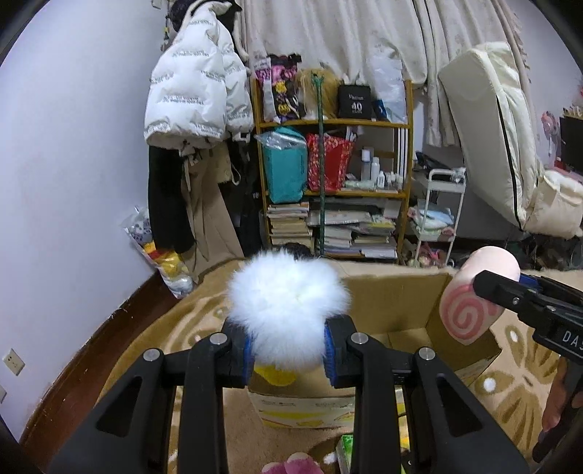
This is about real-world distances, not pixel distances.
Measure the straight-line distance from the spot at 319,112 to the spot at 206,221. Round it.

approx. 70 centimetres

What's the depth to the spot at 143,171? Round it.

approx. 93 centimetres

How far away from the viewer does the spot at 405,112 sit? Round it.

approx. 78 centimetres

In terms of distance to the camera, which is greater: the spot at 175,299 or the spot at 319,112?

the spot at 175,299

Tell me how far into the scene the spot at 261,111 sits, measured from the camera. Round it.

approx. 87 centimetres

